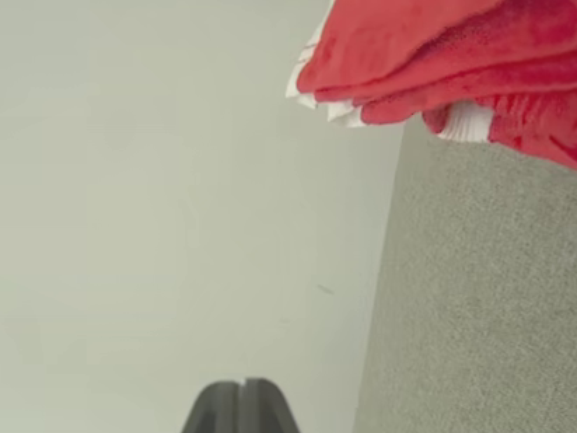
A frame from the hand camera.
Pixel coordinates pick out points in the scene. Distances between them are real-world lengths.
Measured point to point, the spot at column 48, row 67 and the spot at column 249, row 261 are 0.219 m apart.
The spot at column 249, row 261 appears at a camera distance of 0.611 m.
The range from the camera to the spot at column 209, row 126 is 0.589 m.
Of the two, the spot at column 441, row 181 and the spot at column 48, row 67, the one nearest the camera is the spot at column 441, row 181.
The spot at column 60, row 258 appears at a camera distance of 0.597 m.
Comparing how far the spot at column 275, row 164 and the spot at column 440, row 318 are from the camera, the farther is the spot at column 275, row 164.
